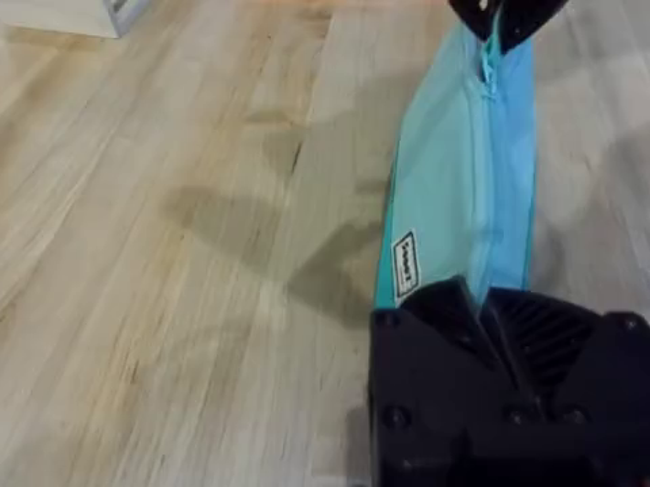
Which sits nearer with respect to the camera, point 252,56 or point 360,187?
point 360,187

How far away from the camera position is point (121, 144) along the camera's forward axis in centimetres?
37.3

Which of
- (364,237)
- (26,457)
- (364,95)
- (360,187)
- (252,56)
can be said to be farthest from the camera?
(252,56)

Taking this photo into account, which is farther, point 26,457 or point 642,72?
point 642,72

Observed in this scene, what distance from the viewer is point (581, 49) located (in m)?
0.428

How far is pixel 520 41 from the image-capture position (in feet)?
0.756

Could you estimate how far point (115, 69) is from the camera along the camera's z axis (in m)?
0.427

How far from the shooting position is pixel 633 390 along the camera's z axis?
10.4cm

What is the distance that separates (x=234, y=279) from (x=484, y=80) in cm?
17.8

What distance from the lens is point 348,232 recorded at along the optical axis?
1.042 ft

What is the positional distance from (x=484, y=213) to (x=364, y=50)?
0.907 feet

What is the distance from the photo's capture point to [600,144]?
1.171 feet

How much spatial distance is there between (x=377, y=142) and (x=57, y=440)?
0.266 m

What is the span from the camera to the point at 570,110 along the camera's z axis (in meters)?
0.381

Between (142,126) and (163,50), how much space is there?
9.7cm

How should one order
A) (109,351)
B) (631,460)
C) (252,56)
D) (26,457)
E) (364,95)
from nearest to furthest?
1. (631,460)
2. (26,457)
3. (109,351)
4. (364,95)
5. (252,56)

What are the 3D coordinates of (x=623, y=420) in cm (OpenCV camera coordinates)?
(6.0, 3.6, 9.5)

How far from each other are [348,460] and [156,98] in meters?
0.311

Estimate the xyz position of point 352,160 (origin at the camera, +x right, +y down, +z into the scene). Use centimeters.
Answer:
(2.0, -6.0, 35.5)

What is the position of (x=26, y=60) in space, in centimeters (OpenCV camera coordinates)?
(-25.0, -15.4, 43.8)

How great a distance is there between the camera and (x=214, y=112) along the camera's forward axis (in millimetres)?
390

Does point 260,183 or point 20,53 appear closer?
point 260,183

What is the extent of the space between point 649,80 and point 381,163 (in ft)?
0.831
